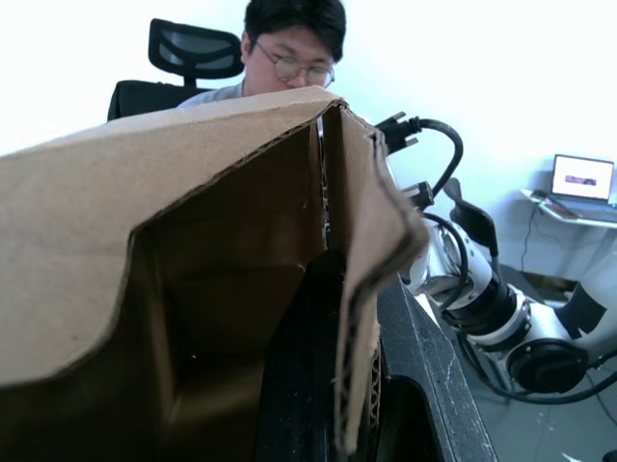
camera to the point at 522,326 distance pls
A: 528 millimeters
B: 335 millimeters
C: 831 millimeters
B

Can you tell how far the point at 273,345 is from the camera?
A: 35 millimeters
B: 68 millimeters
B

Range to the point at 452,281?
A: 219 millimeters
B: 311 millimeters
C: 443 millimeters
B

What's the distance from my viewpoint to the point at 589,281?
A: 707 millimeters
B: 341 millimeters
B

